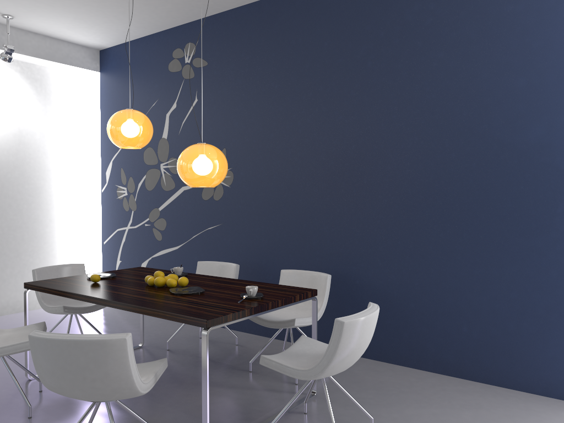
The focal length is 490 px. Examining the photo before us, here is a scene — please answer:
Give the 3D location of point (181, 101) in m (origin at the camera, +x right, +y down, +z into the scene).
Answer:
(-1.19, -1.30, 5.79)

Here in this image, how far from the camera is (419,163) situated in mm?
4076

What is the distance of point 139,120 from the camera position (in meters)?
3.81

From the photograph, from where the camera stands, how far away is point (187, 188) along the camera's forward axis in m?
5.76

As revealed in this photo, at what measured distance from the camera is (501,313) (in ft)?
12.2

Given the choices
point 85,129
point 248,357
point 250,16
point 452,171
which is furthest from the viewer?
point 85,129

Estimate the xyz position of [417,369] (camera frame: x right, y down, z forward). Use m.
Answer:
(1.14, 1.33, 4.13)

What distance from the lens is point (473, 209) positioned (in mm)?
3824

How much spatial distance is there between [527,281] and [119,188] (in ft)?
16.5

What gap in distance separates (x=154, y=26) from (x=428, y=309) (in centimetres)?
444

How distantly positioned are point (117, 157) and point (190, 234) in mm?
1717

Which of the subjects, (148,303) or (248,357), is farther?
(248,357)

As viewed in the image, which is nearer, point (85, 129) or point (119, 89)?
point (119, 89)

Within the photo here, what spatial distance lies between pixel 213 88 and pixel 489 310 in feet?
11.9

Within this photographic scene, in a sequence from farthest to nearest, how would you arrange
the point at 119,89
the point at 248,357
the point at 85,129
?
1. the point at 85,129
2. the point at 119,89
3. the point at 248,357

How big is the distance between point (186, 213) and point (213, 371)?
222cm

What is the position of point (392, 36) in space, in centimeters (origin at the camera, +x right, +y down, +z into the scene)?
(95, -151, 420)

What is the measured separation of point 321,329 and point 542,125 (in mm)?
2584

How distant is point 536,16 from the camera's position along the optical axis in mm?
3538

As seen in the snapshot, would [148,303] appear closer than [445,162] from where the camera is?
Yes

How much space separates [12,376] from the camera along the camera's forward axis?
329 centimetres

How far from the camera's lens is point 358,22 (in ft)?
14.4

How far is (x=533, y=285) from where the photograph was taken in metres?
3.59
